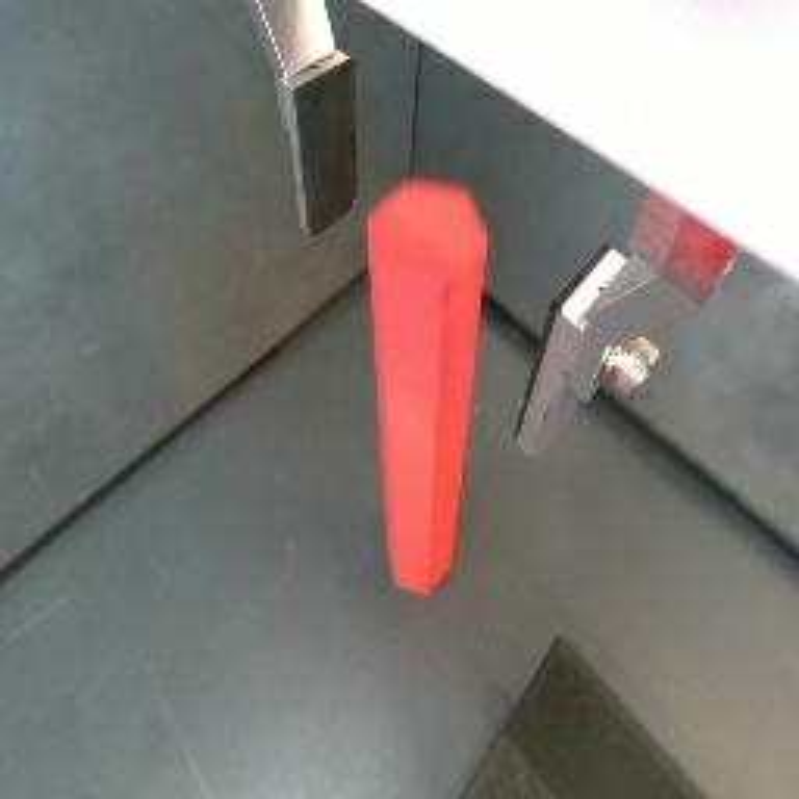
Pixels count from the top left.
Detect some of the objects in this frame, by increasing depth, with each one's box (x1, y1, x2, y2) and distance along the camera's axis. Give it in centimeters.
red hexagonal bar: [368, 181, 487, 593], 12.6 cm
dark metal block: [465, 640, 702, 799], 18.7 cm

